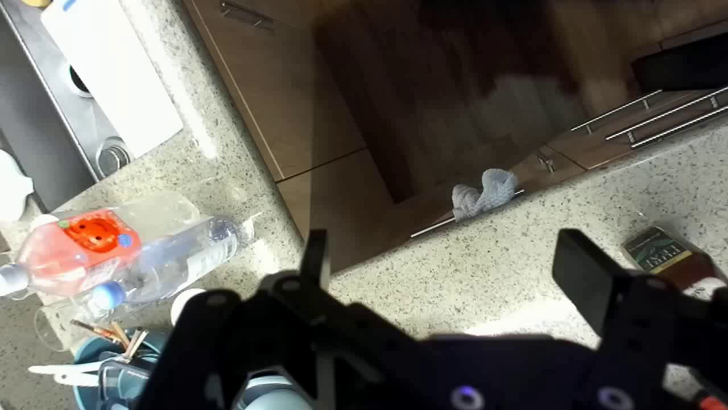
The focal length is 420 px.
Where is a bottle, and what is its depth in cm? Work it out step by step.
Location: (82, 248)
Opposite edges: (87, 212), (107, 280)
Apparent size = √((107 − 87)² + (280 − 212)²) = 71 px
Actual size ≈ 9.4 cm
Depth = focal length × actual size / apparent size = 420 × 9.4 / 71 = 55.6 cm
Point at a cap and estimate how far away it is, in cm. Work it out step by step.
Location: (13, 275)
Opposite edges: (14, 263), (14, 291)
Apparent size = 291 − 263 = 28 px
Actual size ≈ 3.2 cm
Depth = focal length × actual size / apparent size = 420 × 3.2 / 28 = 48.0 cm
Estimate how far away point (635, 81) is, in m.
1.18
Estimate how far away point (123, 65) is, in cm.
72.7
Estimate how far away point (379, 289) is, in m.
0.68
